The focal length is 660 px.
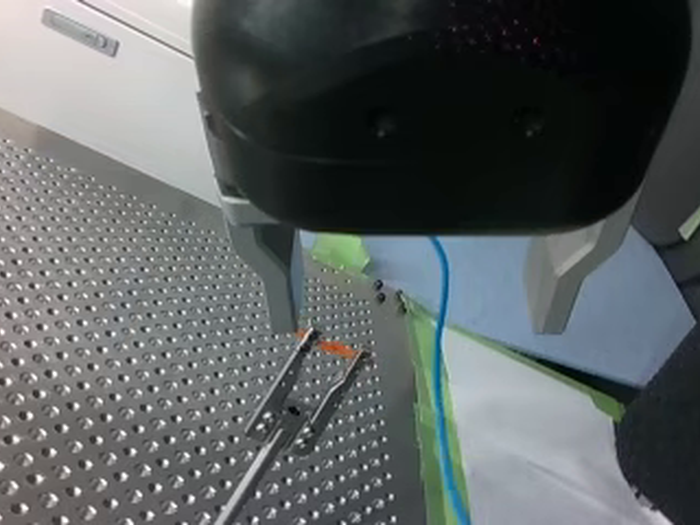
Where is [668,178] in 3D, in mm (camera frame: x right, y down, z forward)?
(586, -155, 1219)

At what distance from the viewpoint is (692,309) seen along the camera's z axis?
1093mm

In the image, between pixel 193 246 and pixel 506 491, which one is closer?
pixel 506 491

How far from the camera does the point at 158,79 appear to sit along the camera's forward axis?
1133 mm

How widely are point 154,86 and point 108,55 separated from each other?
0.082 meters

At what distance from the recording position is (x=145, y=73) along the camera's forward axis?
3.695ft

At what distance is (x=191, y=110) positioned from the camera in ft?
3.804

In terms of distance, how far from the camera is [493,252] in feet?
3.264

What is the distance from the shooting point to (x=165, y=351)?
48.4cm

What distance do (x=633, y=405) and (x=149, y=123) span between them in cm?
88.4

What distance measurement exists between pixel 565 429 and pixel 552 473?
0.350 ft

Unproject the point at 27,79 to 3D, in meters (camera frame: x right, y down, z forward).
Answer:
(-0.528, -0.299, 1.119)

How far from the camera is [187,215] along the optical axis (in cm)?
68.6

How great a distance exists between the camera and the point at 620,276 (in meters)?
1.078

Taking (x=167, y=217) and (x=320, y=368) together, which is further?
(x=167, y=217)

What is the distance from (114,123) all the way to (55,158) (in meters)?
0.545

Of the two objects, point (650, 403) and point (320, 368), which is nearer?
point (320, 368)
